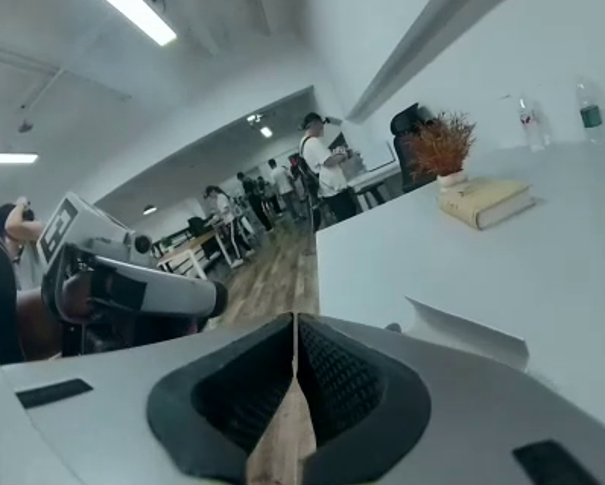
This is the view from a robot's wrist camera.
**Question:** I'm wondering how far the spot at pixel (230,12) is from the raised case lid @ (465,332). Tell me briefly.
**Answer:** Around 132.8 inches, point to point.

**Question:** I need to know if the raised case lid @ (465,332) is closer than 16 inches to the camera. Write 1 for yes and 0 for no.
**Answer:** 1

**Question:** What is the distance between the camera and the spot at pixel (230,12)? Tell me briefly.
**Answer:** 72.1 inches.

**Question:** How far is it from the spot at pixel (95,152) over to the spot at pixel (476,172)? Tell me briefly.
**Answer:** Roughly 192.7 inches in a straight line.

